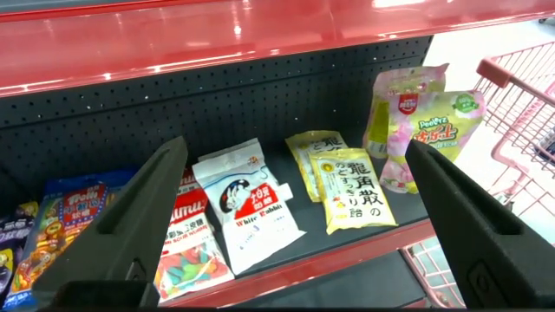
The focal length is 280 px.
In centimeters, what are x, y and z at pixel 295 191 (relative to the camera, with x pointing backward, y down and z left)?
(-58.5, 6.2, -3.7)

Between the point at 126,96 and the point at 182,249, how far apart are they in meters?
0.29

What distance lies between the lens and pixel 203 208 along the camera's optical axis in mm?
496

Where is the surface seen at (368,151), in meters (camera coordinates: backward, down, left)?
(-0.637, -0.021, -0.205)

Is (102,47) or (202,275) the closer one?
(102,47)

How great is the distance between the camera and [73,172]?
0.56 metres

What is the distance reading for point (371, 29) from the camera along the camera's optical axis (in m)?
0.20

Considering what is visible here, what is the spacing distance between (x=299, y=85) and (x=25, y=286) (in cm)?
57.5

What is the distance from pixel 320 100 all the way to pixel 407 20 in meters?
0.44

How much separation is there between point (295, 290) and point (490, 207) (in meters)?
0.83

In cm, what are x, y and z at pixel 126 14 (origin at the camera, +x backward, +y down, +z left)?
(-16.1, -8.3, 8.6)

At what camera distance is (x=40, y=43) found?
155mm

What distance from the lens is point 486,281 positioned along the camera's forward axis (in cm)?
8.2

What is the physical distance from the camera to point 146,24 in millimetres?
165

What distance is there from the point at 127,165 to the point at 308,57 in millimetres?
432

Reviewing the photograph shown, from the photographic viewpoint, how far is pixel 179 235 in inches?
18.83

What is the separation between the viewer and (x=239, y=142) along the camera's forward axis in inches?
25.46

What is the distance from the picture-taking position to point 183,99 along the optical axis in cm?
54.1

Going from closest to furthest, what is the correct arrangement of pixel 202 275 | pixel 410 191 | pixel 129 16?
1. pixel 129 16
2. pixel 202 275
3. pixel 410 191

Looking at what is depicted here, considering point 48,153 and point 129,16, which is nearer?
point 129,16

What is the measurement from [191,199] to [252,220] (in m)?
0.12

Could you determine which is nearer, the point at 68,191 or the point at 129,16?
the point at 129,16

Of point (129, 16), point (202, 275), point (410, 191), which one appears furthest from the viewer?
point (410, 191)
